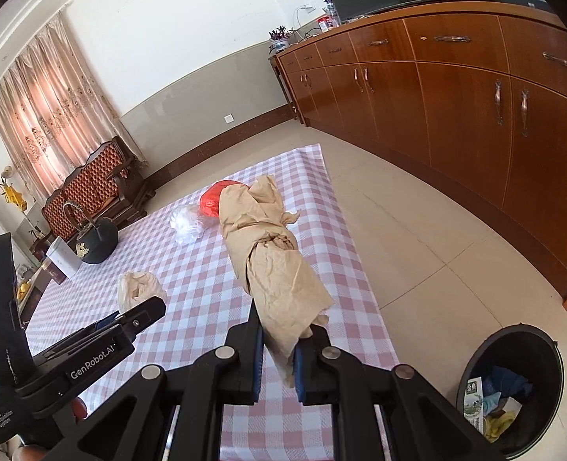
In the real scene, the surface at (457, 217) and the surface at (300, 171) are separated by 0.72 m, point to point.
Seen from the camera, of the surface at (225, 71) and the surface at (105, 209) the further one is the surface at (225, 71).
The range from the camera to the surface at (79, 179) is 2.02 m.
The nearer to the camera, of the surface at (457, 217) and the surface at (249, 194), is the surface at (249, 194).
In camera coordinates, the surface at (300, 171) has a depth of 0.42 m.
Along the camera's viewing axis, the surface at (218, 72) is 2.07 m out.
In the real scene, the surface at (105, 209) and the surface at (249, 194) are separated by 2.33 m, point to point.
